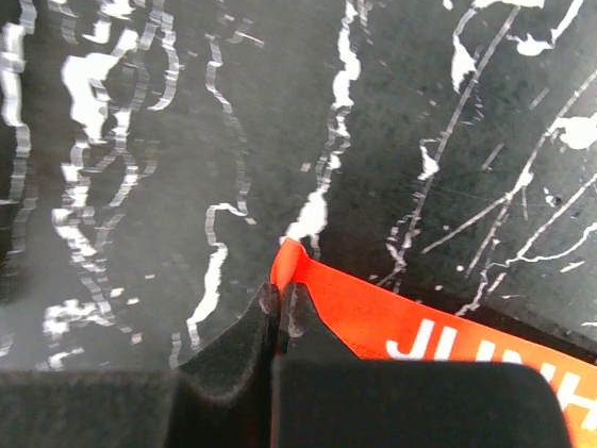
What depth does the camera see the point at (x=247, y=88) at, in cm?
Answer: 18.3
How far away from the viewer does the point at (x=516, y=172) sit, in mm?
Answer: 148
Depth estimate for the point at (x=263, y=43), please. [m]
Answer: 0.175
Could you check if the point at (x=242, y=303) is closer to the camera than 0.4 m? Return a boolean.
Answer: true
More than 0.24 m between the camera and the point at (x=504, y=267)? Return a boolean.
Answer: false
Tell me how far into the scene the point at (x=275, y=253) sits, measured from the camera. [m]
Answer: 0.200
